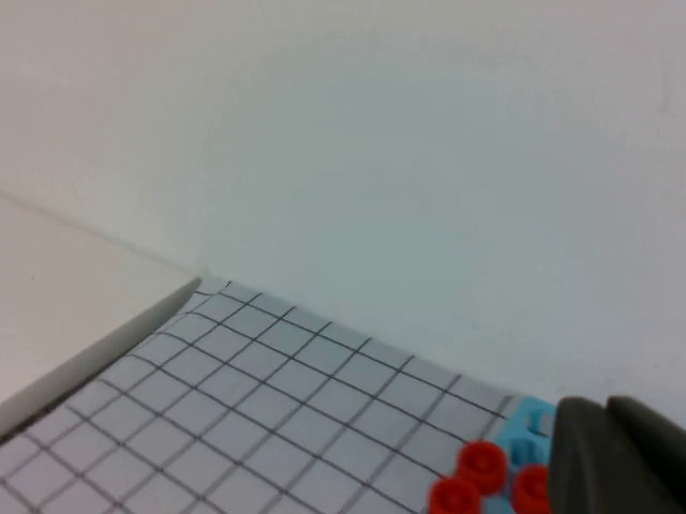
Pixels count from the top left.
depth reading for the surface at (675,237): 40.2 centimeters
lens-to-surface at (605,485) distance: 8.2 centimeters
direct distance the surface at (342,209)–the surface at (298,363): 14.6 centimeters
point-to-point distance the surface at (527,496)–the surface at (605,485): 31.9 centimeters
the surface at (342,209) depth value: 55.0 centimeters
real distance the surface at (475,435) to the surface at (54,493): 31.2 centimeters
